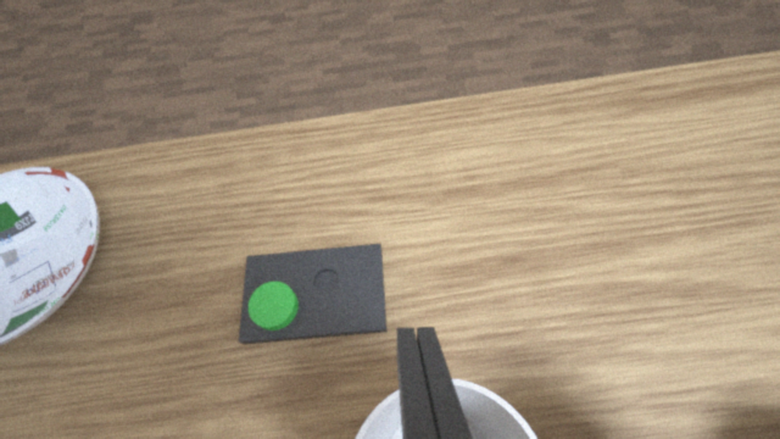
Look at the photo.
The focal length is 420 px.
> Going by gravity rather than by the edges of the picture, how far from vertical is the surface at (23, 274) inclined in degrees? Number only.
90
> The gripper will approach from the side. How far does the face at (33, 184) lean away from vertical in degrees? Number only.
40
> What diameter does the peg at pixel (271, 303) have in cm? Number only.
3
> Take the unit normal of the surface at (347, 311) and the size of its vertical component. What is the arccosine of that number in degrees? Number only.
0
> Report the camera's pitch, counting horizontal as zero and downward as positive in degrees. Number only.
62
